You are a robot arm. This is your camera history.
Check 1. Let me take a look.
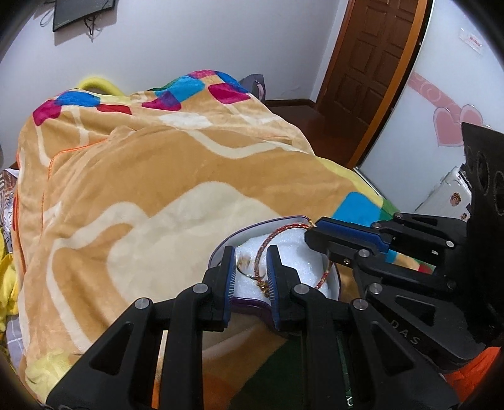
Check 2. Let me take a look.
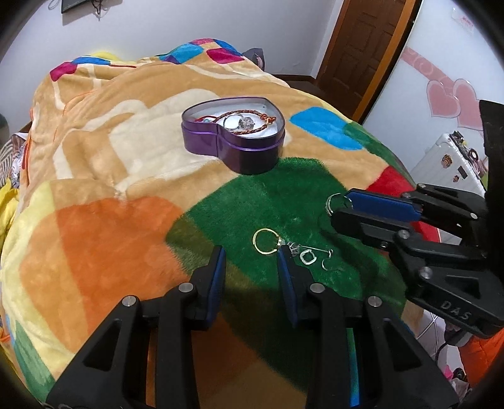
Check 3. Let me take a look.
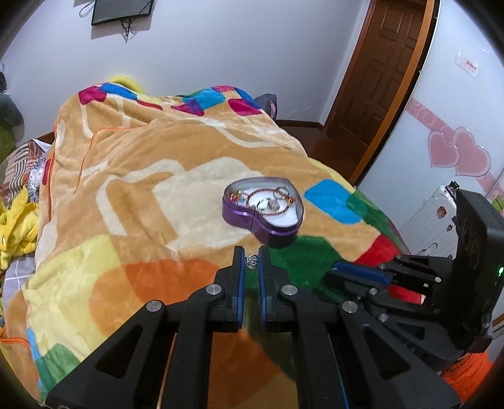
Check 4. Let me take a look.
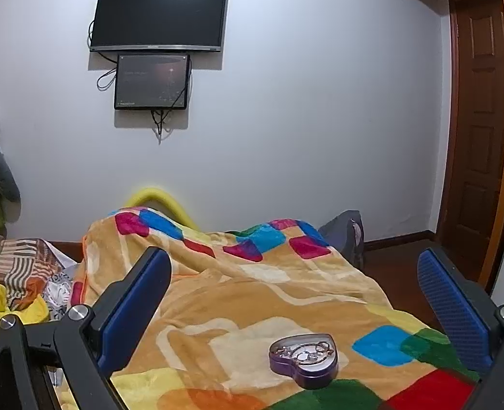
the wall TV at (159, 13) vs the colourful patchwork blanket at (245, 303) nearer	the colourful patchwork blanket
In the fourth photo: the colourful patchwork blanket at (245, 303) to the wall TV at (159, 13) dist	1.441 m
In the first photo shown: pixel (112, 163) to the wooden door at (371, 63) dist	1.963 m
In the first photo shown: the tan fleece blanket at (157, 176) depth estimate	0.191 m
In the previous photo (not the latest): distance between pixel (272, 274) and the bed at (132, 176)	0.251 m
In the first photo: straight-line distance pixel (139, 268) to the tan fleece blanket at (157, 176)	0.099 m
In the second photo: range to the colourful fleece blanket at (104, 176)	0.144 m
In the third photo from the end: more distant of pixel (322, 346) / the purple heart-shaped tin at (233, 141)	the purple heart-shaped tin at (233, 141)
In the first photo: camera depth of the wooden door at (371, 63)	1.138 m
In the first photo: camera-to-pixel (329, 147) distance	1.486 m
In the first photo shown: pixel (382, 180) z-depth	1.023 m
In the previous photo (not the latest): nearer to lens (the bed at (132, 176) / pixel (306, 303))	pixel (306, 303)
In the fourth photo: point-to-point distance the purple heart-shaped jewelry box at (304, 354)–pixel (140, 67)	1.441 m
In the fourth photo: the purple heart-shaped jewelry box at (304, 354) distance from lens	0.400 m
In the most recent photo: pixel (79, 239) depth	1.563 m
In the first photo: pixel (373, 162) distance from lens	1.040 m
